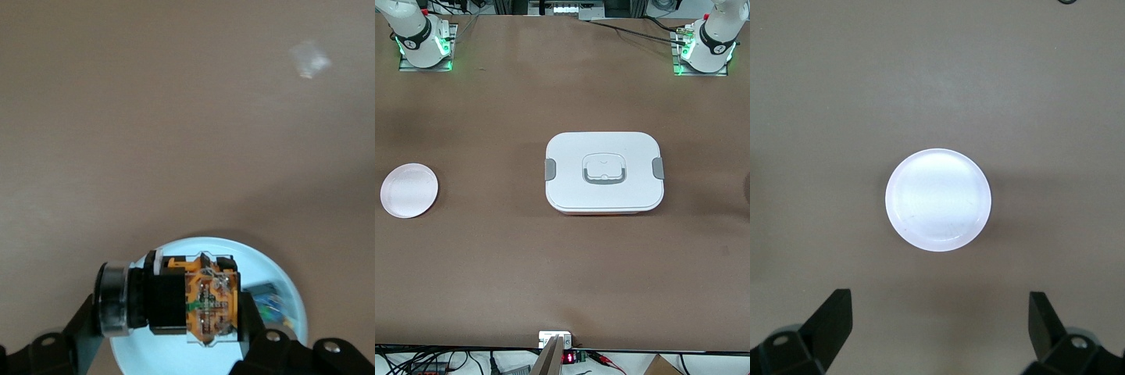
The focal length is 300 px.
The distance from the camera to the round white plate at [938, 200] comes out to 54.1 cm.
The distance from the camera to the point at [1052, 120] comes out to 51.0 cm.
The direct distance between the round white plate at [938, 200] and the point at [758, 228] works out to 34.4 cm.
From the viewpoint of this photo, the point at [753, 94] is 54.8 cm away.
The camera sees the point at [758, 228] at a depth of 58.9 cm.
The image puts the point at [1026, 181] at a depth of 53.2 cm.
